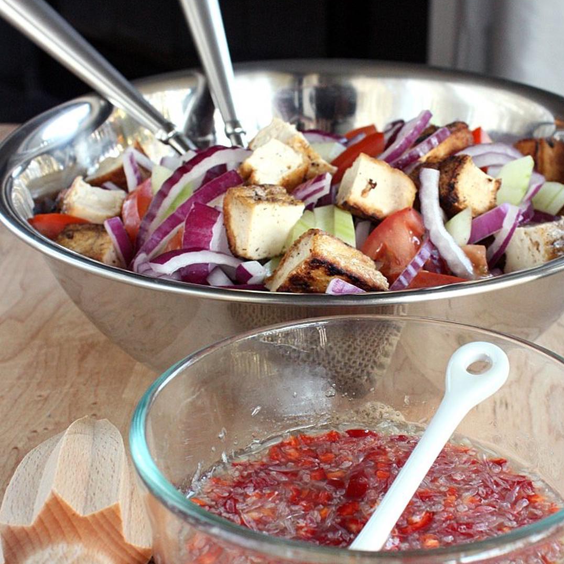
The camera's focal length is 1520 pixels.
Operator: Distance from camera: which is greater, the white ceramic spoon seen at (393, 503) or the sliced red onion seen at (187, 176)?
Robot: The sliced red onion.
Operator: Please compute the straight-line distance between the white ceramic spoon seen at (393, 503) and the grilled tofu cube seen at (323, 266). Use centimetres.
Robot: 11.1 cm.
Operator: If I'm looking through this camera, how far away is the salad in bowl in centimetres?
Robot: 57.6 cm.
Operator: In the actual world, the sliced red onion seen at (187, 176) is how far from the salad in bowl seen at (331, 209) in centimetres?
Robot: 5.8 cm.
